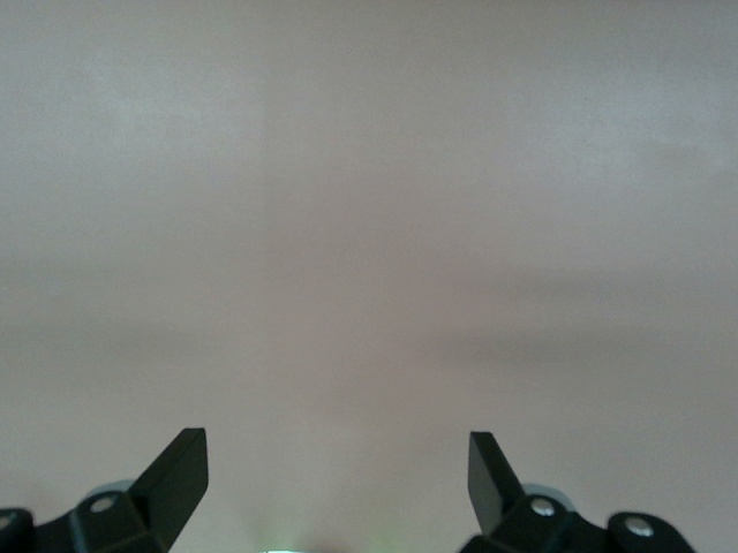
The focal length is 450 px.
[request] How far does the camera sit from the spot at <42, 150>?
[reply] 535 mm
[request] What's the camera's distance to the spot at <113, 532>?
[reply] 96 mm
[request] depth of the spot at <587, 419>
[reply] 620 mm
